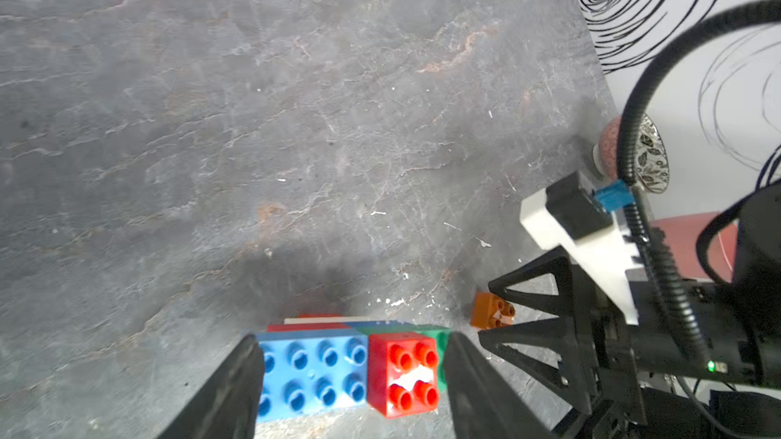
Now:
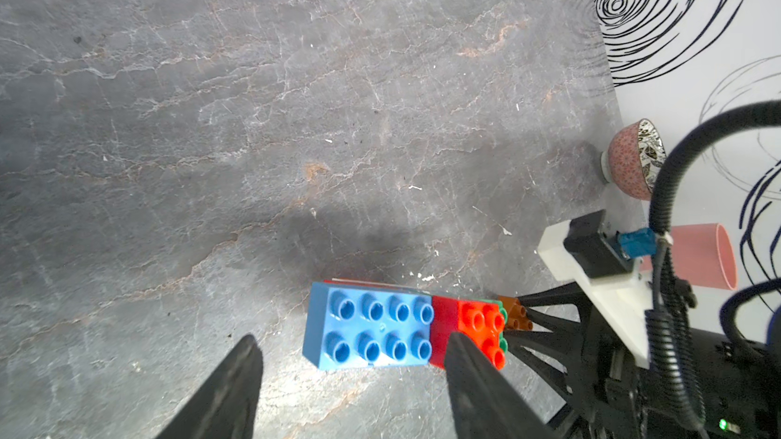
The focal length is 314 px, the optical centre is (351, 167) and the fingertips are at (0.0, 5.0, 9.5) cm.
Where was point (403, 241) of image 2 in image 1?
[368, 269]
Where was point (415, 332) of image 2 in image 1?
[349, 375]
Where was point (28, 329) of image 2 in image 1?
out of view
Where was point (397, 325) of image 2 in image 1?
[327, 370]
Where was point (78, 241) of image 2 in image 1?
[32, 311]
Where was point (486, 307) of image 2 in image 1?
[419, 344]
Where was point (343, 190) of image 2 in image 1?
[299, 227]
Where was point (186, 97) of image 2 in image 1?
[133, 160]
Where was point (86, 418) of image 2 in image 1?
out of view
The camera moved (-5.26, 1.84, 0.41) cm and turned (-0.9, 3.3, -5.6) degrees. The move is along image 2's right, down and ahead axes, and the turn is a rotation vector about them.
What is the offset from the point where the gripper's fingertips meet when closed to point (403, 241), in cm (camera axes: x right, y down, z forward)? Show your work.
In image 1: (368, 269)
Lens distortion: small
With the camera's turn undone = (368, 269) rotated by (0.9, -3.3, 5.6) degrees = (340, 264)
Disparity in x = 340 - 403 = -63 px
Pixels from centre = 340 - 351 = -11 px
Depth = (focal length * move right - pixels from centre * move ahead) / disparity = (314 * (-5.26) - (-11) * 0.41) / (-63) = (-1651.64 - (-4.51)) / (-63) = -1647.13 / (-63) = 26.1 cm
Right of the camera ≈ 4.3 cm
Down from the camera ≈ 5.8 cm
From the fingertips = (right, down, depth) - fingertips = (4.3, 5.8, 26.1) - (0.0, 5.0, 9.5) = (4.3, 0.8, 16.6) cm
Would closing now pinch that exact spot? no
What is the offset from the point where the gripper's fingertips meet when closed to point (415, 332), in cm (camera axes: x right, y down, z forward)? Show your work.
In image 1: (349, 375)
Lens distortion: small
With the camera's turn undone = (349, 375) rotated by (0.9, -3.3, 5.6) degrees = (311, 367)
Disparity in x = 311 - 415 = -104 px
Pixels from centre = 311 - 351 = -40 px
Depth = (focal length * move right - pixels from centre * move ahead) / disparity = (314 * (-5.26) - (-40) * 0.41) / (-104) = (-1651.64 - (-16.4)) / (-104) = -1635.24 / (-104) = 15.7 cm
Right of the camera ≈ 3.2 cm
Down from the camera ≈ 7.7 cm
From the fingertips = (right, down, depth) - fingertips = (3.2, 7.7, 15.7) - (0.0, 5.0, 9.5) = (3.2, 2.7, 6.2) cm
Would closing now pinch that exact spot? no
